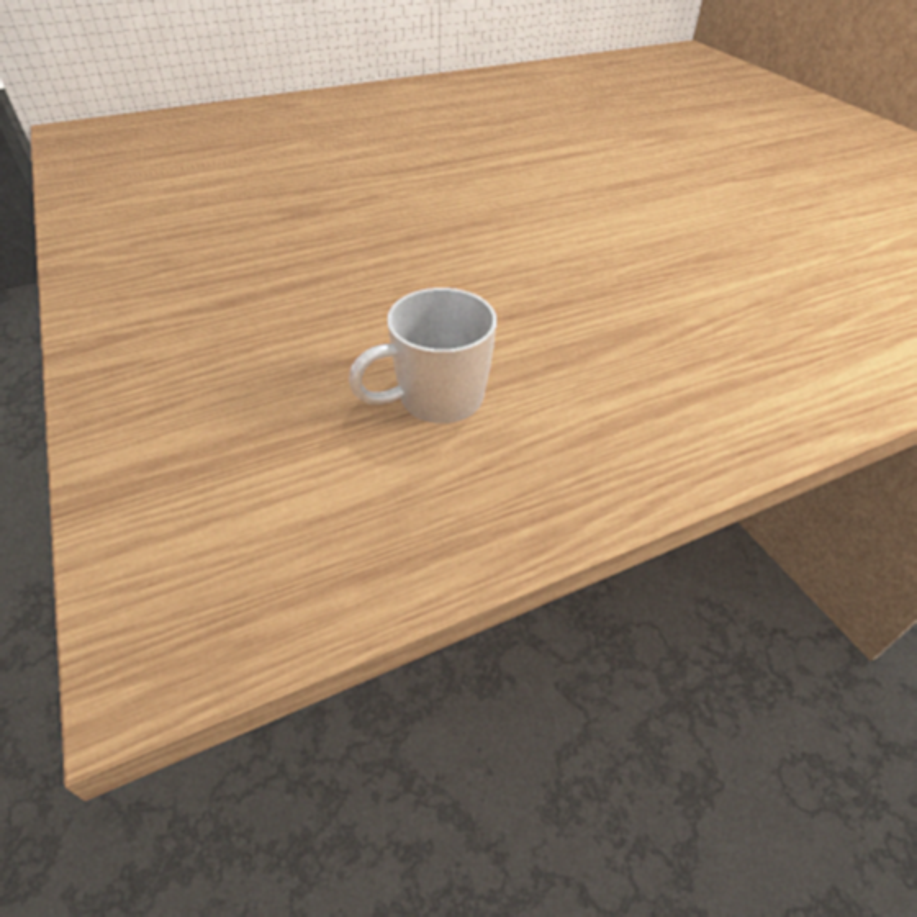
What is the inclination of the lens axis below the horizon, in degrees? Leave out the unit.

47

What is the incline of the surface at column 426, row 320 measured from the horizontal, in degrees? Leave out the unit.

86

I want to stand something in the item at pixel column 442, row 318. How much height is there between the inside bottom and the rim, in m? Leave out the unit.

0.075

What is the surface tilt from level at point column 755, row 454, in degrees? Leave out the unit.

0

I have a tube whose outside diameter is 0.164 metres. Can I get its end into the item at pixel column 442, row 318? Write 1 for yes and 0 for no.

0

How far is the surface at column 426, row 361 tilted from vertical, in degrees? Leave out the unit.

2

